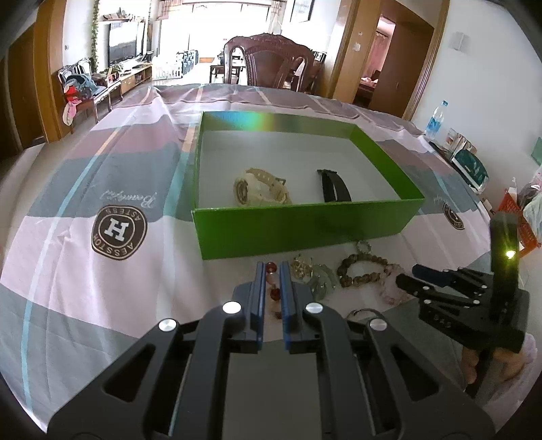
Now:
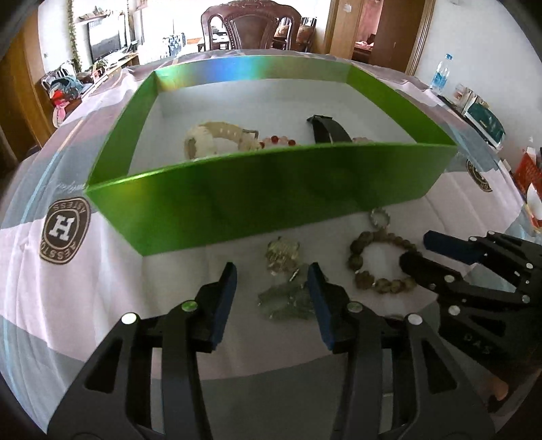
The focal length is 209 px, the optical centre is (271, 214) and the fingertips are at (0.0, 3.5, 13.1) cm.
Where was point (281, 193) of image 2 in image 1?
[300, 229]
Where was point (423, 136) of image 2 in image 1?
[403, 192]
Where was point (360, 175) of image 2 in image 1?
[352, 220]
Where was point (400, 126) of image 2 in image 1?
[388, 182]
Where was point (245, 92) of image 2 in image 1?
[272, 140]
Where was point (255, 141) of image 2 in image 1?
[283, 188]
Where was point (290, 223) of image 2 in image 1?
[304, 246]
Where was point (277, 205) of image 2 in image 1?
[297, 236]
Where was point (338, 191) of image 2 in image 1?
[337, 229]
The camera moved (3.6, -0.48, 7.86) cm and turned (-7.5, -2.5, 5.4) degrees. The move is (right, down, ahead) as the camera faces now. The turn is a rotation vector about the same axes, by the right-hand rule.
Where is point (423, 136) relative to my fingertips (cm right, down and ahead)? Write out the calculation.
Match in image 1: (403, 192)
Lens distortion: too large to triangulate
Depth ≈ 16.6 cm
Right of the camera ≈ 16.1 cm
Down from the camera ≈ -8.3 cm
From the fingertips = (right, down, depth) − fingertips = (16.1, -8.3, 16.6) − (0.0, 3.5, 13.1) = (16.1, -11.8, 3.5) cm
If I closed now, would that point be between the fingertips? no
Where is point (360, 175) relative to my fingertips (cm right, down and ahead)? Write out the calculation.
Match in image 1: (352, 220)
Lens distortion: small
Corrected for the turn = (352, 220) rotated by (7.5, 2.5, -5.4) degrees = (362, 184)
Shift in y = 184 − 175 = 9 px, too small to triangulate
Depth ≈ 11.9 cm
Right of the camera ≈ 5.5 cm
Down from the camera ≈ -2.4 cm
From the fingertips = (right, down, depth) − fingertips = (5.5, -2.4, 11.9) − (0.0, 3.5, 13.1) = (5.5, -5.9, -1.2) cm
If I closed now, would that point be between the fingertips? no
